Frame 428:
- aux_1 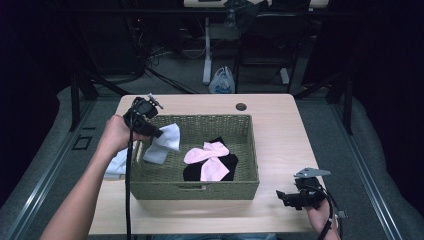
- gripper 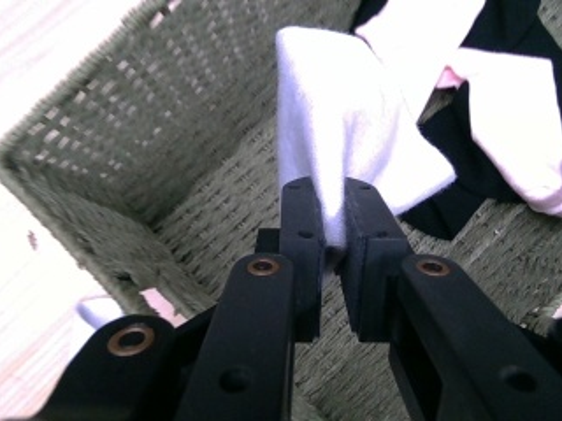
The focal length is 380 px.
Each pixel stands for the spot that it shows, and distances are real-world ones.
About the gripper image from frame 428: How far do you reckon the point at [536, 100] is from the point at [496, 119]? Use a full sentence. A straight line from the point at [536, 100] to the point at [496, 119] would be 4.5 centimetres long.
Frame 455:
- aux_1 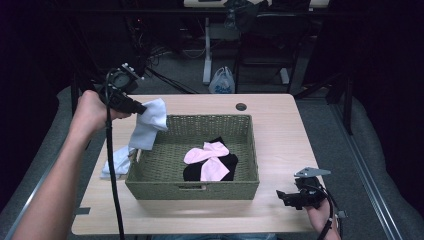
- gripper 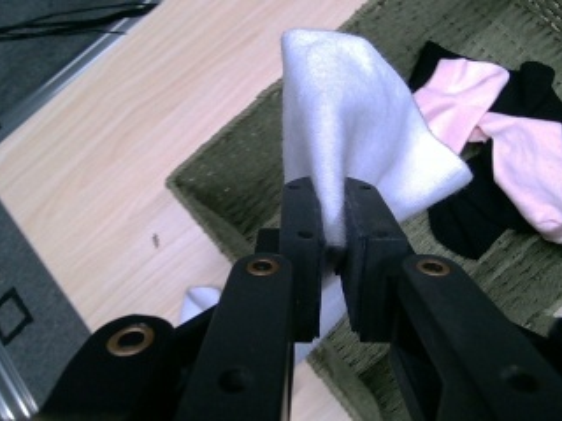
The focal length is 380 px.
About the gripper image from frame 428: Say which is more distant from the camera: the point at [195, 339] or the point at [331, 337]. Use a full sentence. Checking the point at [195, 339] against the point at [331, 337], the farther from the camera turns out to be the point at [331, 337].
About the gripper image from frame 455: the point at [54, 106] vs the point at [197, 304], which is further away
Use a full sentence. Of the point at [54, 106] and the point at [197, 304], the one sitting further away is the point at [54, 106].
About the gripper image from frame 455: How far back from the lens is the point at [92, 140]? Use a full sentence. The estimated depth of the point at [92, 140] from the camera is 44.1 centimetres.
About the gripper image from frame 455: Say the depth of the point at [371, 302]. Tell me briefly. The point at [371, 302] is at a depth of 8.4 centimetres.
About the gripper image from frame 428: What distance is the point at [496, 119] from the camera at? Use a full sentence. The distance from the camera to the point at [496, 119] is 24.7 centimetres.
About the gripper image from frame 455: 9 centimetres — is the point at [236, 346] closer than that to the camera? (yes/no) yes
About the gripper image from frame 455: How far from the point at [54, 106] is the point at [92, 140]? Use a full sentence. A string stretched from the point at [92, 140] to the point at [54, 106] would measure 6.9 centimetres.
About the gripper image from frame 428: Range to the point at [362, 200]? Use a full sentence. In camera coordinates, the point at [362, 200] has a depth of 10.0 centimetres.
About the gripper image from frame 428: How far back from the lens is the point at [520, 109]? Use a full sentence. Along the camera's viewing axis, the point at [520, 109] is 25.6 centimetres out.
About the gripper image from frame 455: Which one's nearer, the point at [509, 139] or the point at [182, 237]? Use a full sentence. Out of the point at [509, 139] and the point at [182, 237], closest to the camera is the point at [509, 139].
